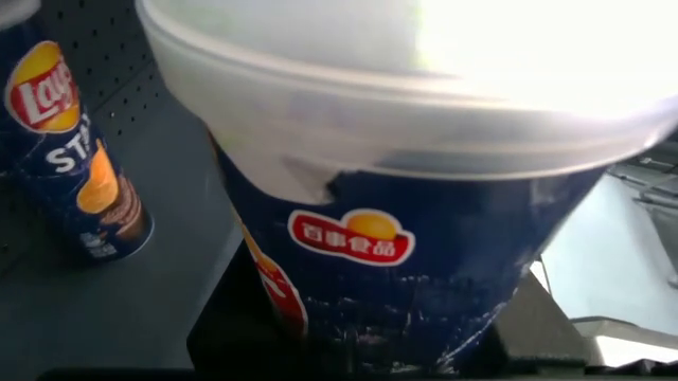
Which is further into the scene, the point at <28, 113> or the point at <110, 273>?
point at <110, 273>

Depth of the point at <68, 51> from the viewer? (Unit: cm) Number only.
29.5

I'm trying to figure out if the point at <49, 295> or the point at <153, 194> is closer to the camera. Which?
point at <49, 295>

